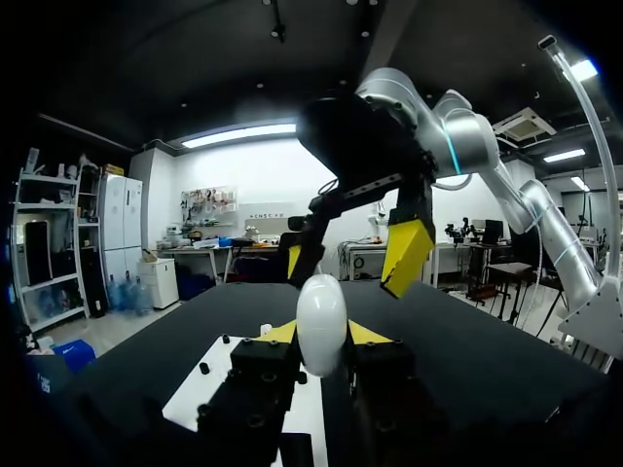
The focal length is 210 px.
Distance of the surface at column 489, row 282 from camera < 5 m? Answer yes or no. yes
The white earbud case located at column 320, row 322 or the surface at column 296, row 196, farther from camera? the surface at column 296, row 196
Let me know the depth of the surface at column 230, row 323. around 0.35 m
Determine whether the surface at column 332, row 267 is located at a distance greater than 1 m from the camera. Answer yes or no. yes
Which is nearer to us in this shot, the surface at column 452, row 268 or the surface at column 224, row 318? the surface at column 224, row 318
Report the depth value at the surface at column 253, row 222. around 3.02 m
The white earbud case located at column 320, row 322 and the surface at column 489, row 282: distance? around 3.79 m
